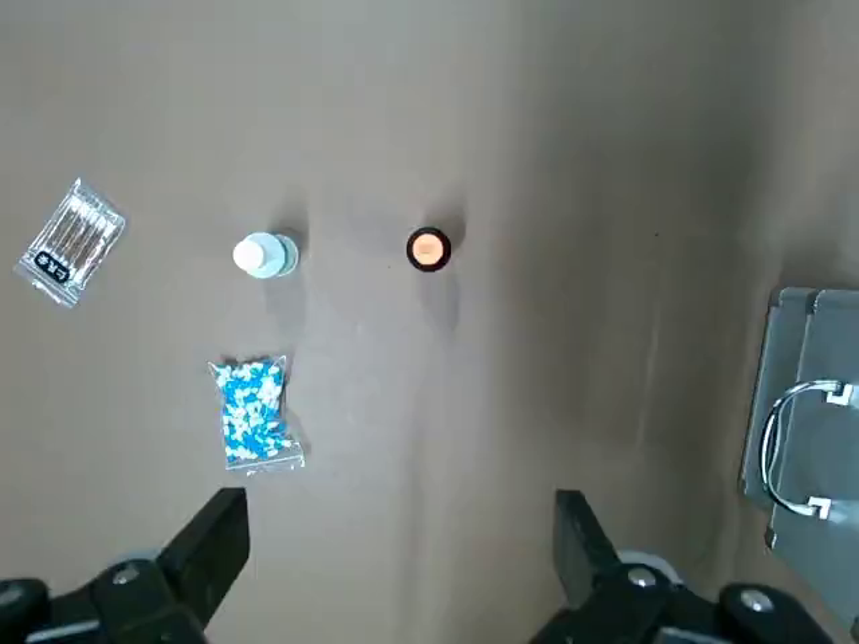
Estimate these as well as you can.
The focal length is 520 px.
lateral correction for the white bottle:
Left
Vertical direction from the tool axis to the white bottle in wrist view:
Up
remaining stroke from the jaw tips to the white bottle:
36.0 cm
